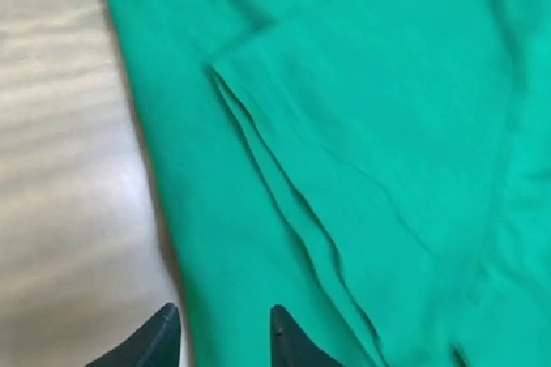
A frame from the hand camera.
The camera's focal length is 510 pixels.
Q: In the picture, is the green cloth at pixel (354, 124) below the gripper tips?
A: No.
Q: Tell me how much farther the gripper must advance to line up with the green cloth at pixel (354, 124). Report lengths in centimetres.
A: The green cloth at pixel (354, 124) is 10.5 centimetres ahead.
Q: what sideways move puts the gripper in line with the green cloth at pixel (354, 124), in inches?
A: Roughly 2.2 inches right.
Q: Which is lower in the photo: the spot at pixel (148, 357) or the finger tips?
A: In the photo, the spot at pixel (148, 357) appears lower than the finger tips.
